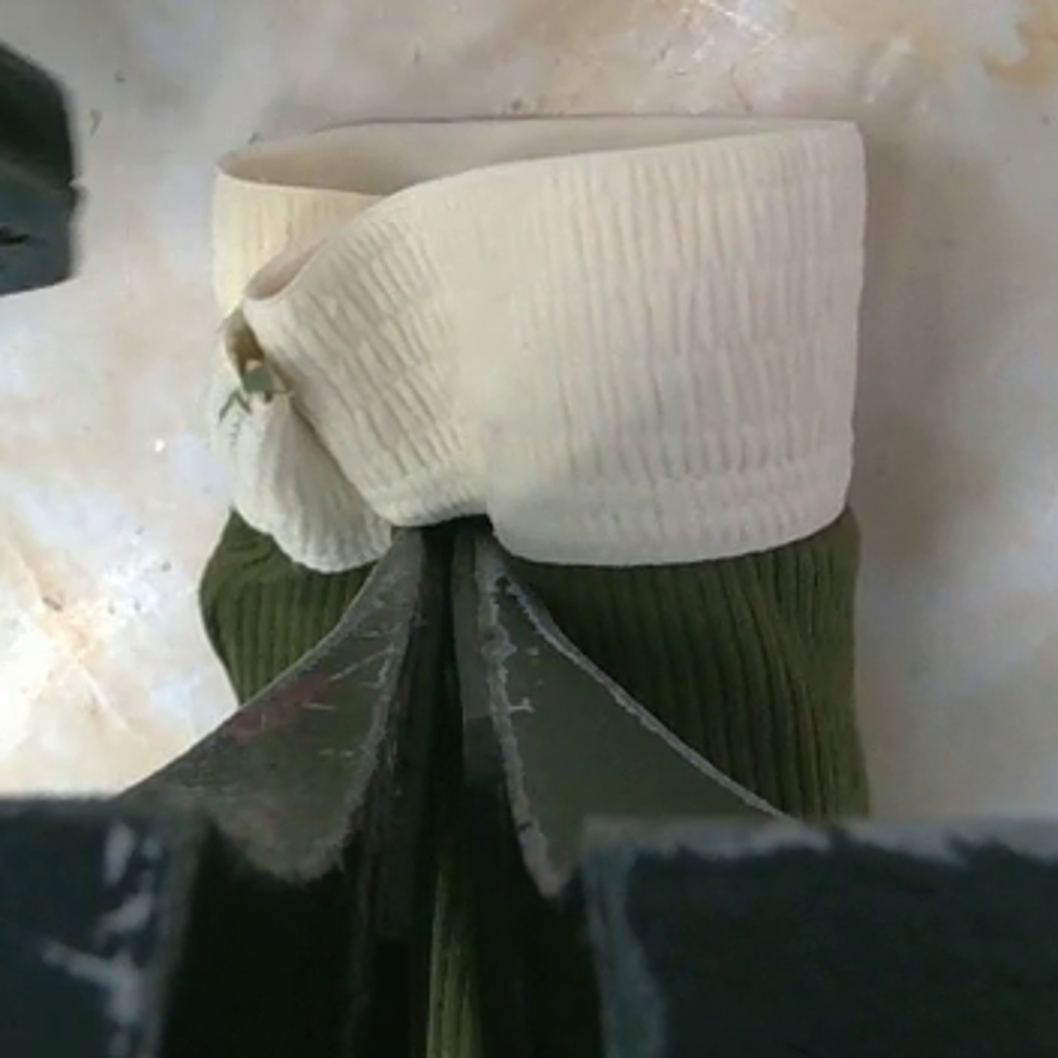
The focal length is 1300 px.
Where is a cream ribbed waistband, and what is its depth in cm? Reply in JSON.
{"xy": [545, 299], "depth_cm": 11.7}
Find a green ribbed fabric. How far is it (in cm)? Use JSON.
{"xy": [713, 635], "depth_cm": 11.8}
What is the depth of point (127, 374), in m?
0.169
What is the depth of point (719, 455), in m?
0.117
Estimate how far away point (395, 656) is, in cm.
10.2
